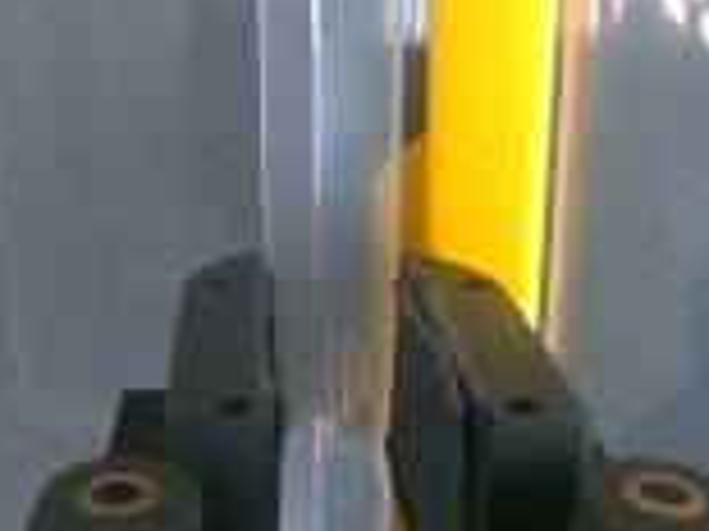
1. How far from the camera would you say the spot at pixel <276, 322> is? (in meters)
about 0.090 meters
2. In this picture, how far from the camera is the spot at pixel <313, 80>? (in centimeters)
about 8.4 centimeters
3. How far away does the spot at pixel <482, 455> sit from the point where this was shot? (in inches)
about 2.9 inches
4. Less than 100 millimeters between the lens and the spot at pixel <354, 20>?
yep
